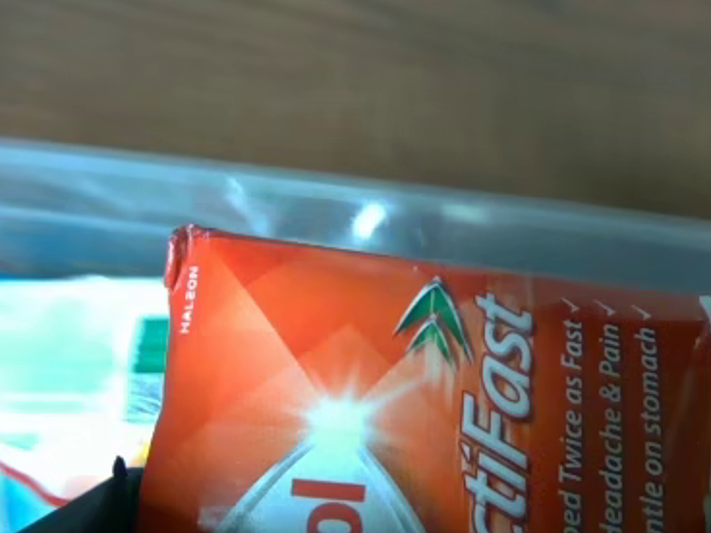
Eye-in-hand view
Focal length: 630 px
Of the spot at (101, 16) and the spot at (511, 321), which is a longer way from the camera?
spot at (101, 16)
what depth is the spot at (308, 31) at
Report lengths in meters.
0.321
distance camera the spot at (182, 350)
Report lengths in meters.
0.081
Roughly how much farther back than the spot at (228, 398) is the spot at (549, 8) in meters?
0.236
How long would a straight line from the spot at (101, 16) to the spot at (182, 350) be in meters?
0.310
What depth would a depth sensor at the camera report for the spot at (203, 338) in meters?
0.081
